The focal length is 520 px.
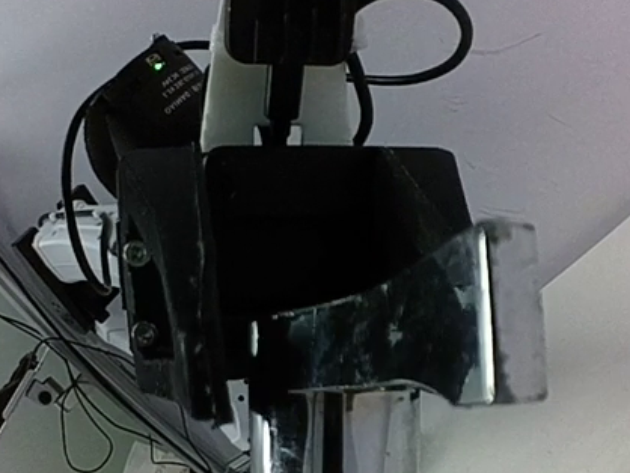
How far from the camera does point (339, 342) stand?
64mm

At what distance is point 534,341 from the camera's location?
41 millimetres

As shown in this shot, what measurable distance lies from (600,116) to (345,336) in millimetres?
627

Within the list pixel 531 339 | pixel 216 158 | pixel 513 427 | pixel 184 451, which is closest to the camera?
pixel 531 339

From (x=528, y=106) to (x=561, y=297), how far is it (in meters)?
0.231

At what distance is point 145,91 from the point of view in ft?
0.680

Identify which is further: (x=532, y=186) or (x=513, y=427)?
(x=532, y=186)

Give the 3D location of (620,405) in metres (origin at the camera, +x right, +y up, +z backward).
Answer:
(0.266, -0.148, -0.385)

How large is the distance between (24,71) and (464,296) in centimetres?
70.2

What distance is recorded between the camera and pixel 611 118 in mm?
559

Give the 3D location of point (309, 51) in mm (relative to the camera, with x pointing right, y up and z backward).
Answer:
(-2, 50, -136)

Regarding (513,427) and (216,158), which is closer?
(216,158)

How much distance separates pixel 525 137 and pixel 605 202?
14.2 cm

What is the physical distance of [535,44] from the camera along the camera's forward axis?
1.775 ft

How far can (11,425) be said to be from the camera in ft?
4.095

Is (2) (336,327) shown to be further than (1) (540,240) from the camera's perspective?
No

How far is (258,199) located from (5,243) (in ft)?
2.221

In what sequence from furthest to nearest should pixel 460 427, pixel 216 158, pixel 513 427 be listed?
pixel 460 427, pixel 513 427, pixel 216 158

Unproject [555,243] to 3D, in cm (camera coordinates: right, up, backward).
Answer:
(30.6, -0.8, -61.5)

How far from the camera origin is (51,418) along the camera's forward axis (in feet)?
4.022

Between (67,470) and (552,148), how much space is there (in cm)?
146.2

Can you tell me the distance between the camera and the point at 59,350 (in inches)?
26.71

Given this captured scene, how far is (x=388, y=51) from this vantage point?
0.559 meters
